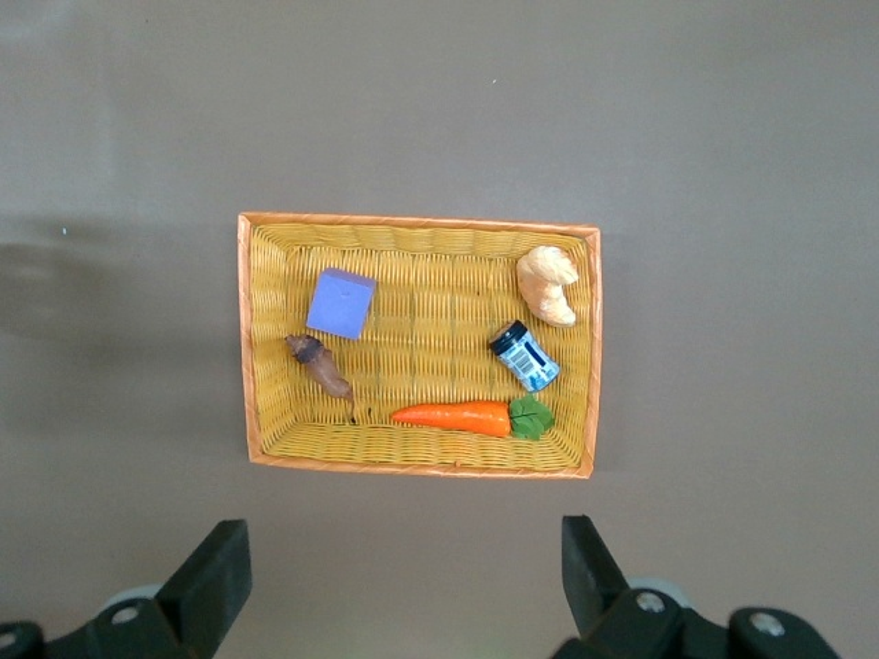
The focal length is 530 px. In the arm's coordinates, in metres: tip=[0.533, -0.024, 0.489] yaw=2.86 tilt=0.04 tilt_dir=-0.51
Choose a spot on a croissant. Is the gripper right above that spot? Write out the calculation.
Croissant: at (544, 268)
Where the gripper would land: (444, 338)
Error right in the picture ≈ 0.109 m
Error up in the picture ≈ 0.083 m
Picture right, in the arm's axes = (cos(yaw), sin(yaw)) = (cos(2.86), sin(2.86)) = (-0.961, 0.278)
Picture up, in the arm's axes = (-sin(yaw), cos(yaw)) = (-0.278, -0.961)
Move = error right × picture right + error up × picture up = 0.109 × (-0.961, 0.278) + 0.083 × (-0.278, -0.961) = (-0.128, -0.049) m
New position = tip + move = (0.533, -0.024) + (-0.128, -0.049) = (0.405, -0.073) m
Distance to move = √((-0.128)² + (-0.049)²) = 0.137 m
Lined up (within 0.02 m)? 0.137 ≥ 0.02, so no
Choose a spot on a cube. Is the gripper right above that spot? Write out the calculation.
Cube: at (344, 294)
Where the gripper would land: (444, 338)
Error right in the picture ≈ -0.107 m
Error up in the picture ≈ 0.057 m
Picture right, in the arm's axes = (cos(yaw), sin(yaw)) = (cos(2.86), sin(2.86)) = (-0.961, 0.278)
Picture up, in the arm's axes = (-sin(yaw), cos(yaw)) = (-0.278, -0.961)
Move = error right × picture right + error up × picture up = -0.107 × (-0.961, 0.278) + 0.057 × (-0.278, -0.961) = (0.087, -0.085) m
New position = tip + move = (0.533, -0.024) + (0.087, -0.085) = (0.620, -0.109) m
Distance to move = √(0.087² + (-0.085)²) = 0.122 m
Lined up (within 0.02 m)? 0.122 ≥ 0.02, so no
